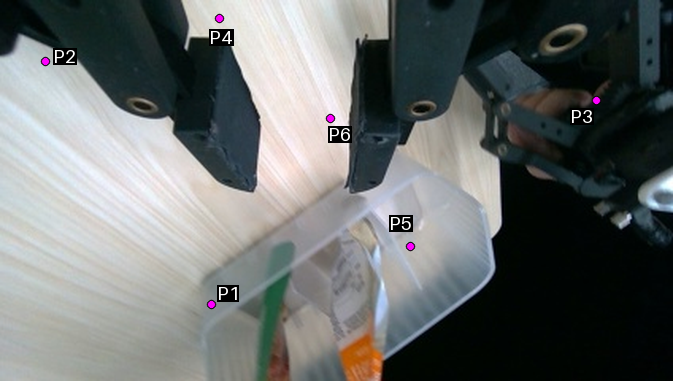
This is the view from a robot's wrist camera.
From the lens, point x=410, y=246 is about 0.375 m away.
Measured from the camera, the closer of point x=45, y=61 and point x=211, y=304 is point x=45, y=61.
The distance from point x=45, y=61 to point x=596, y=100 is 0.288 m.
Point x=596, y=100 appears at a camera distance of 0.191 m.
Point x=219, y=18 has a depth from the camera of 0.189 m.
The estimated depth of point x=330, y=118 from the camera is 0.258 m.
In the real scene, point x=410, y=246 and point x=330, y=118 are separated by 0.184 m, point to point.
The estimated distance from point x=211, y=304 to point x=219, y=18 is 0.203 m.
